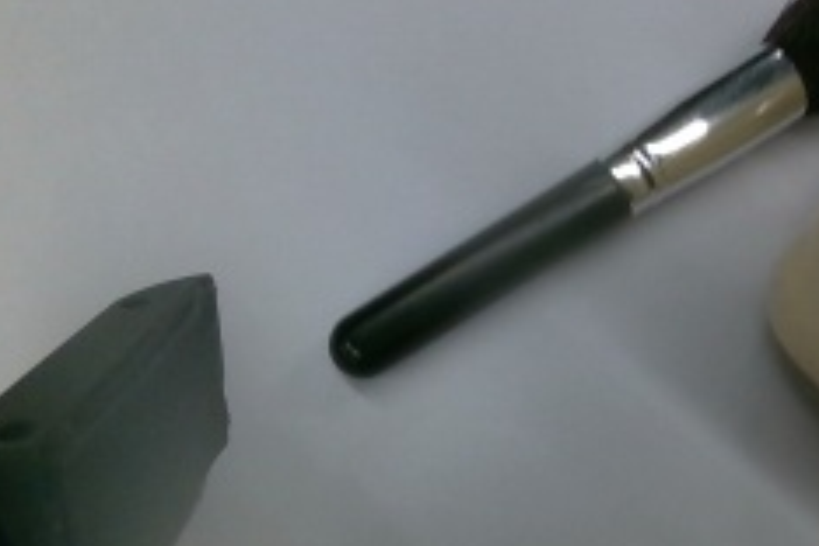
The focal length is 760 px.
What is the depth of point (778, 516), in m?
0.173
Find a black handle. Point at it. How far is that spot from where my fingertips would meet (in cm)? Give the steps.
Where the fingertips would meet: at (530, 304), depth ~ 11.2 cm
Black handle: at (582, 208), depth ~ 18.1 cm
Forward = object depth - fingertip depth = 18.1 - 11.2 = 6.9 cm
Right of the fingertips ~ 1.8 cm
Down from the fingertips ~ -1.9 cm
Total distance = sqrt(forward**2 + right**2 + down**2) = sqrt(6.9**2 + 1.8**2 + (-1.9)**2) = 7.4 cm
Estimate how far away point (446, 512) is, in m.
0.180
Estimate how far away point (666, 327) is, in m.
0.186
